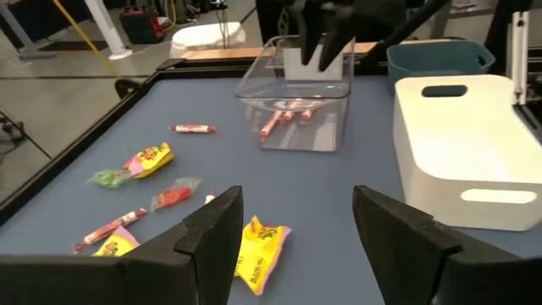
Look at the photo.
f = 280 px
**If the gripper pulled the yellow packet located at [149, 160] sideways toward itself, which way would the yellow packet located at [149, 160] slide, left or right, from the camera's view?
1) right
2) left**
1

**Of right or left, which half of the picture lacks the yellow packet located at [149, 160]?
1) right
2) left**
1

